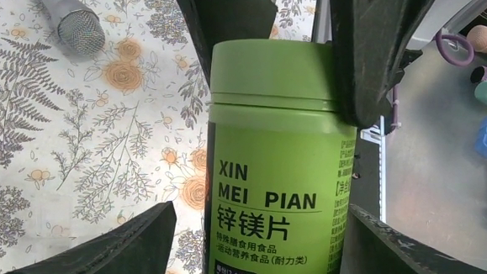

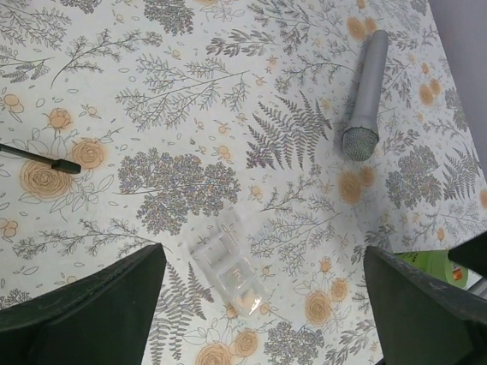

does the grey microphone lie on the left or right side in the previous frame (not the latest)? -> left
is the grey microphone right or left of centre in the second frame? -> right
